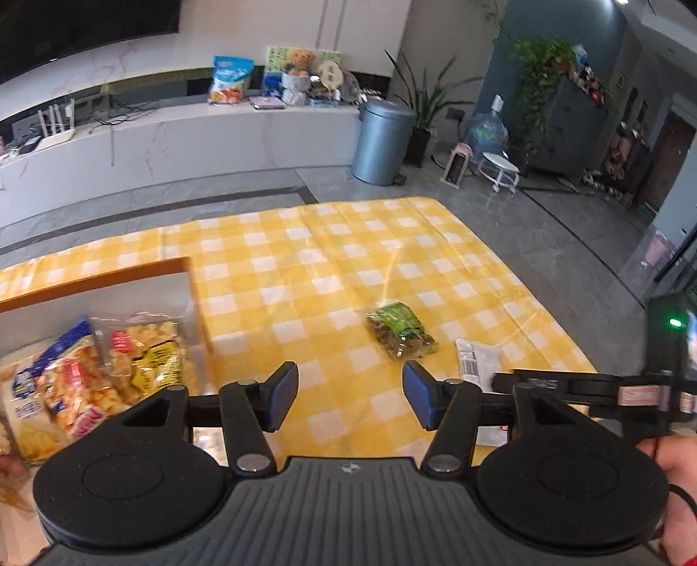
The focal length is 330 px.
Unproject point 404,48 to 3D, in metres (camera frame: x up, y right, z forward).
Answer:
(1.431, 0.329, 1.497)

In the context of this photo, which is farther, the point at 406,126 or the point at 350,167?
the point at 350,167

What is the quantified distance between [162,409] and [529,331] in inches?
18.37

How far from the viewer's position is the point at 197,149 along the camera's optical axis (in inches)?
48.50

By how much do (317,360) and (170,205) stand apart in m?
1.166

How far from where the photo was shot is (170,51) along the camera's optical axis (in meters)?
1.014

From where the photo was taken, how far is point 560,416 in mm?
72

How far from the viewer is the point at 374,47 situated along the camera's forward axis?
1431 mm

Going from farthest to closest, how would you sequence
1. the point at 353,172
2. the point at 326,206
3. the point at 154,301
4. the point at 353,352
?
the point at 353,172 > the point at 326,206 > the point at 353,352 > the point at 154,301

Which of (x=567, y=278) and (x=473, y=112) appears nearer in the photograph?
(x=567, y=278)

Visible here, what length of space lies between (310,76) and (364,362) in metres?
1.536

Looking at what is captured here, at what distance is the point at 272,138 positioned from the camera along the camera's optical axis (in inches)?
53.87

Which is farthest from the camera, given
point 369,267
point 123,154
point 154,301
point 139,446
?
point 123,154

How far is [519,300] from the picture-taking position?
1.529ft

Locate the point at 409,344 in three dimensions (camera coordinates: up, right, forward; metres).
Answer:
(-0.056, 0.065, 0.345)

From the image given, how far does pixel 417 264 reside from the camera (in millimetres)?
477

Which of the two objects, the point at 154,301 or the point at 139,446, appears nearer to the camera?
the point at 139,446

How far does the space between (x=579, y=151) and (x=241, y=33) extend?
3106 millimetres

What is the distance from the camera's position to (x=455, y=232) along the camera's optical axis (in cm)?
56.7

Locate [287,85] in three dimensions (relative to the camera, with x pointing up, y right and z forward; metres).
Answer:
(1.002, -0.299, 1.329)

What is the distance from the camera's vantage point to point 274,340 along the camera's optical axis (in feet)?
1.112

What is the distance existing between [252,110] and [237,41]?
15.87 inches

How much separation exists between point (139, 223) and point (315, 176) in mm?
851
